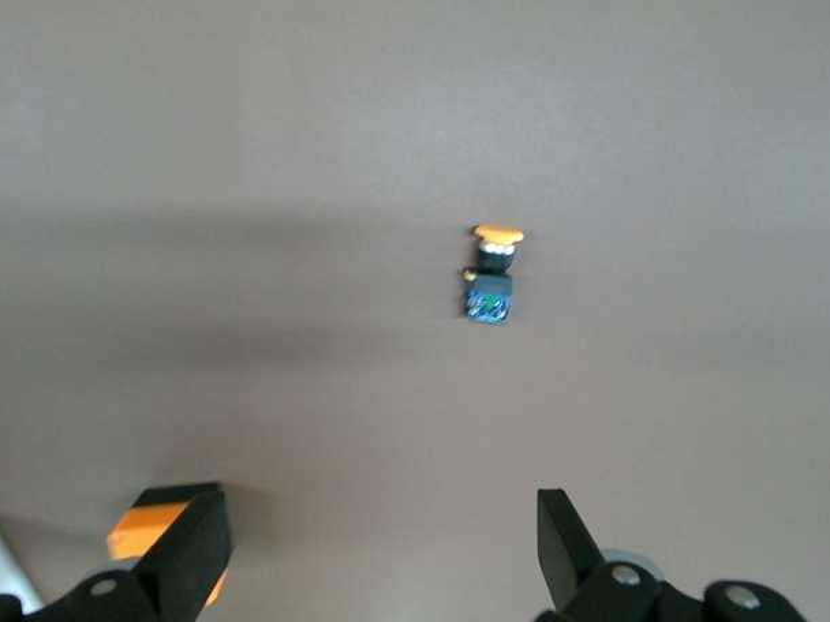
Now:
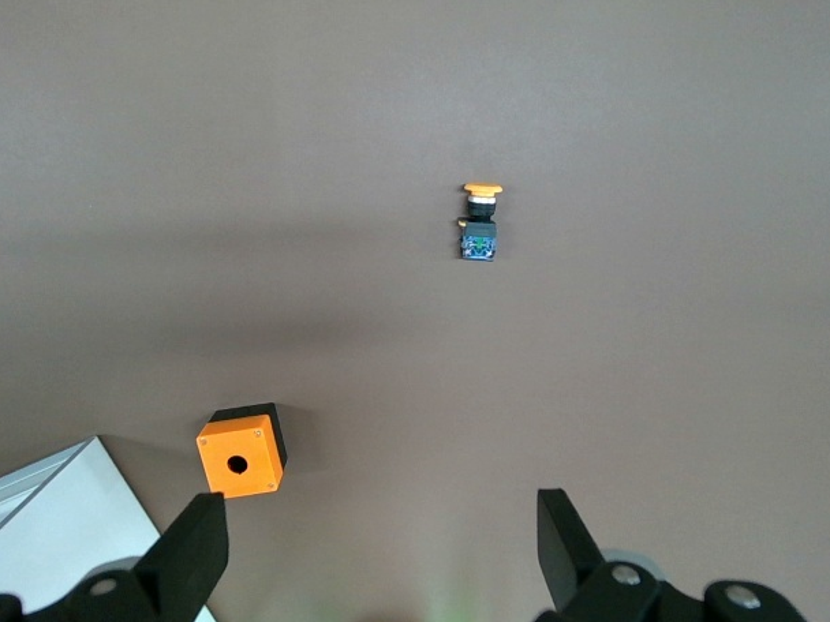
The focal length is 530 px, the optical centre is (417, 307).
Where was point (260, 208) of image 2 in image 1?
[213, 240]
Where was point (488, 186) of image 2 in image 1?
[505, 231]
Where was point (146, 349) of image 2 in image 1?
[58, 410]
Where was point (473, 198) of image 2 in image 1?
[485, 245]
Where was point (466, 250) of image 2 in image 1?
[473, 309]
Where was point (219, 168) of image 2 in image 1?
[163, 187]
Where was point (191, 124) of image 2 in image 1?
[130, 129]
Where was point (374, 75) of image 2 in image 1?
[370, 83]
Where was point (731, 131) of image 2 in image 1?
[801, 181]
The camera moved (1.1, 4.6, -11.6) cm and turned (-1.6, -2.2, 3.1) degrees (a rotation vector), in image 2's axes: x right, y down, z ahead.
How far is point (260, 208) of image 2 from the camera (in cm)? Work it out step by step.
Match in image 1: (213, 240)
Lens distortion: small
Without the rotation = (213, 240) rotated by (1.6, 2.2, -3.1) degrees = (232, 236)
Parallax in x = 232 - 260 = -28 px
Pixels from centre = 232 - 417 = -185 px
Depth = (focal length × move right - pixels from centre × move ahead) / parallax = (530 × 1.1 - (-185) × (-11.6)) / (-28) = (583 - 2146) / (-28) = -1563 / (-28) = 55.8 cm
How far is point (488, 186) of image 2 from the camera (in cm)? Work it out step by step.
Match in image 1: (505, 231)
Lens distortion: small
Without the rotation = (505, 231) rotated by (1.6, 2.2, -3.1) degrees = (522, 210)
Parallax in x = 522 - 488 = 34 px
Pixels from centre = 522 - 417 = 105 px
Depth = (focal length × move right - pixels from centre × move ahead) / parallax = (530 × 1.1 - 105 × (-11.6)) / 34 = (583 - (-1218)) / 34 = 1801 / 34 = 53.0 cm
